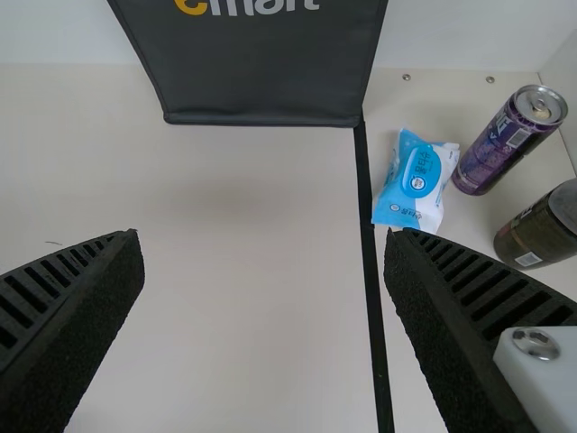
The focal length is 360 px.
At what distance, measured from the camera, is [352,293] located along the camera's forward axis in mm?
439

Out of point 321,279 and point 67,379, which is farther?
point 321,279

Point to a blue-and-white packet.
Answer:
(416, 184)

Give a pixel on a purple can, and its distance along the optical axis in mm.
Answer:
[502, 144], 411 mm

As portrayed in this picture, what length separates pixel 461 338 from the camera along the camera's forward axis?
2.72 inches

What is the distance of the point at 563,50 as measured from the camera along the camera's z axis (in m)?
0.561

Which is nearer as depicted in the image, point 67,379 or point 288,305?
point 67,379

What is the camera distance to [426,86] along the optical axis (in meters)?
0.591

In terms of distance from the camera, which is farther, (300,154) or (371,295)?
(300,154)

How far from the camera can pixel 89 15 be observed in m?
0.524

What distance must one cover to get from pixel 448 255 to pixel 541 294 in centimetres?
2.3

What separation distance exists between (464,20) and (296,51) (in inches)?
11.41

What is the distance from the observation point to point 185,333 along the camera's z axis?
1.366ft

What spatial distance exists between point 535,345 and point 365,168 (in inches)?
18.55

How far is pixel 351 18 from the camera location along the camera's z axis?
1.296 ft

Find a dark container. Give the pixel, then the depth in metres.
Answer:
(539, 233), 0.382 metres

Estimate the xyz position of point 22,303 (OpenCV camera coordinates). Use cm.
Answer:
(-5.8, 1.9, 7.6)

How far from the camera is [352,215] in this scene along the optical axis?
0.484 meters

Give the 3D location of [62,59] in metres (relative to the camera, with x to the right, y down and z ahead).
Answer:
(-0.382, -0.265, 0.591)

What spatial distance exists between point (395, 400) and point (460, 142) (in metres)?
0.380
